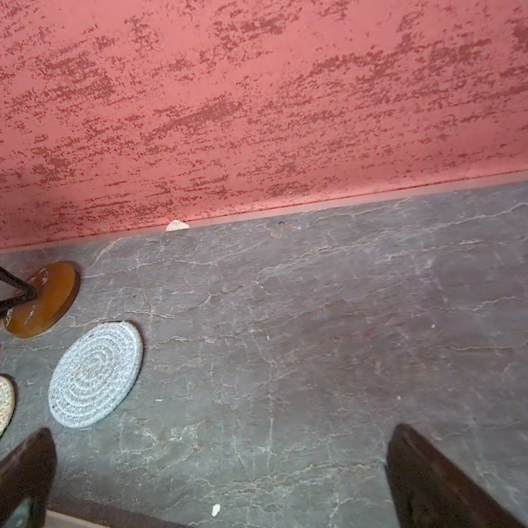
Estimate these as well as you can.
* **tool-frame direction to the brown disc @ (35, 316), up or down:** down
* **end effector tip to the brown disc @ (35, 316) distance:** 42.0 centimeters
